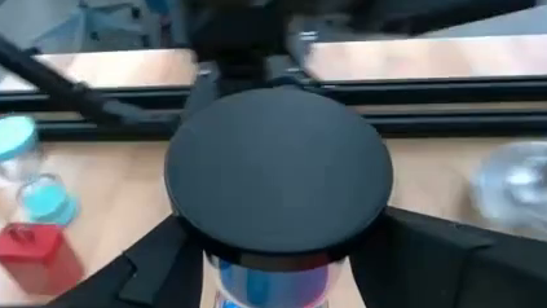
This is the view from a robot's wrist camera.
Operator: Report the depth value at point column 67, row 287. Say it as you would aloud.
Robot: thirty-one centimetres
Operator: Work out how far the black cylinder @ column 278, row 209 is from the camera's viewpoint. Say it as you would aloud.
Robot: eight centimetres
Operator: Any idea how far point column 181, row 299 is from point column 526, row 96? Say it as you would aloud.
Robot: forty-seven centimetres
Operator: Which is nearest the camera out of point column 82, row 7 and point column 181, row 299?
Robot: point column 181, row 299
